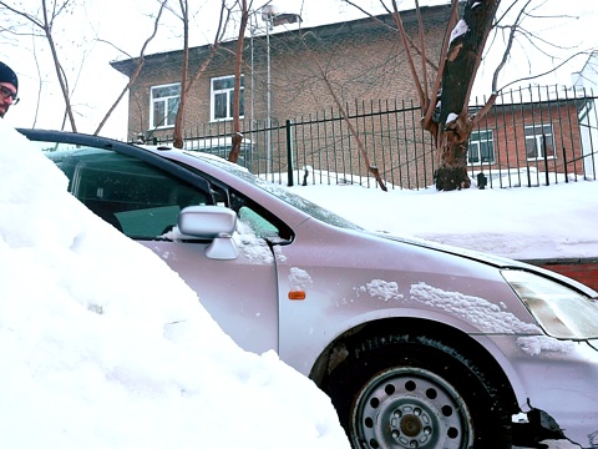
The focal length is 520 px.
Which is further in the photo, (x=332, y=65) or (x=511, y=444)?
(x=332, y=65)

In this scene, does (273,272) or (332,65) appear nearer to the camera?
(273,272)

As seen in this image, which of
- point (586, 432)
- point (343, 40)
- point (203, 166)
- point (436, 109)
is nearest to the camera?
point (586, 432)

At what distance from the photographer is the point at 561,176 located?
45.7 ft

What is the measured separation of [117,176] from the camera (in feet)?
9.06

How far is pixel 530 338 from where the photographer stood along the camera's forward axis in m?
2.18

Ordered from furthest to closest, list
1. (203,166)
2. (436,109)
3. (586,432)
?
1. (436,109)
2. (203,166)
3. (586,432)

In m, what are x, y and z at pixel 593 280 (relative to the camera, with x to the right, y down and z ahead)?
(2.87, 0.54, 5.26)

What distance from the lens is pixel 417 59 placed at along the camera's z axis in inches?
608

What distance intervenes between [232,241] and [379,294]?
0.68 meters

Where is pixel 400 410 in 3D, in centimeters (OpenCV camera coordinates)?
(43, 79, 223)

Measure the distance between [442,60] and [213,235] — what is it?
6731mm

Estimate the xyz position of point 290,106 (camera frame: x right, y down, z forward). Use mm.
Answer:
(-296, -4120, 18248)

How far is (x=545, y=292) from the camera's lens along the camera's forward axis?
2368mm

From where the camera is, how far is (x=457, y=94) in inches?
309

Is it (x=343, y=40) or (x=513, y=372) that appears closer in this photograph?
(x=513, y=372)

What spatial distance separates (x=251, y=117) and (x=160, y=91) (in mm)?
4408

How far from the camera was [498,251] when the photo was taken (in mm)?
5563

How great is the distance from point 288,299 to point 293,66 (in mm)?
16544

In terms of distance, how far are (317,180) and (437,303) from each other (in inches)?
366

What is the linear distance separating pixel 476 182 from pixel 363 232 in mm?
7539

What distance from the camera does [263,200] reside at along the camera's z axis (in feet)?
8.39

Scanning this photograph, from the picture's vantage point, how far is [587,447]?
2140 millimetres
